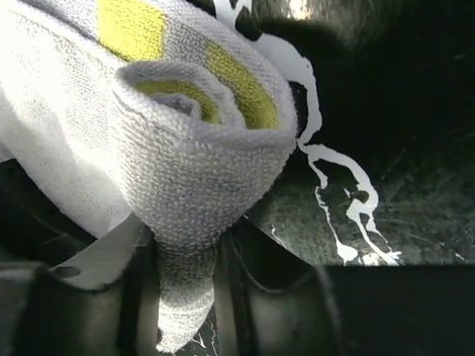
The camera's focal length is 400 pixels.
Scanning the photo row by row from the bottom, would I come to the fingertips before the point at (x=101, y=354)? no
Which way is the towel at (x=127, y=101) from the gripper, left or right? left
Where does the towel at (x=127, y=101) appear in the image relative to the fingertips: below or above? above
